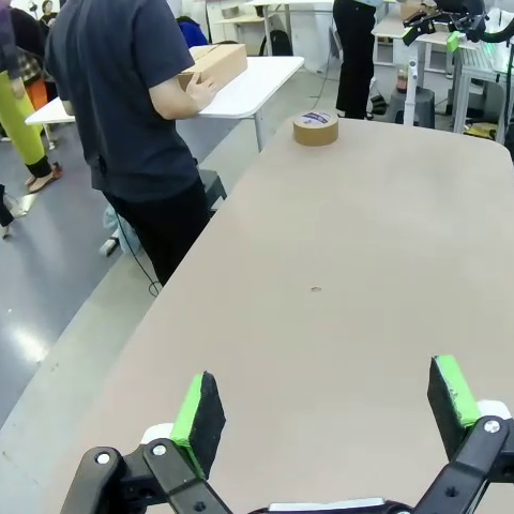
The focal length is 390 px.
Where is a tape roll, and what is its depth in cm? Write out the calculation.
Position in the image: (316, 129)
Edge pixels: (292, 128), (337, 128)
Apparent size = 337 - 292 = 45 px
Physical size ≈ 10.7 cm
Distance = focal length · physical size / apparent size = 390 · 10.7 / 45 = 92.7 cm
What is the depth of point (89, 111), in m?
0.82
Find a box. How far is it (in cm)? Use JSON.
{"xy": [214, 64], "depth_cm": 119.8}
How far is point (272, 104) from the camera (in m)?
3.22
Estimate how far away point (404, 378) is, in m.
0.47
